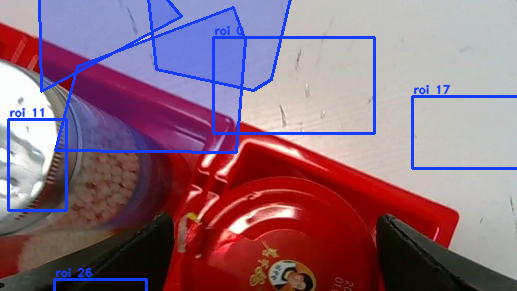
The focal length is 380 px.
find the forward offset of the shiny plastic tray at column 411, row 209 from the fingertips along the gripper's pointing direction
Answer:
24 mm
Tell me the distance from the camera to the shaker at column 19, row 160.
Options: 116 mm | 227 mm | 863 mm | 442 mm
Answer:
116 mm
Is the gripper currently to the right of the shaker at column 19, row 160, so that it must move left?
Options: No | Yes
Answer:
Yes
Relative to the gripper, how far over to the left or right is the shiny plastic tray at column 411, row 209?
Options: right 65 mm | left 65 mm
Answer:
right 65 mm
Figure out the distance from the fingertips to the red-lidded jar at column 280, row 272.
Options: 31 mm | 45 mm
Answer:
31 mm
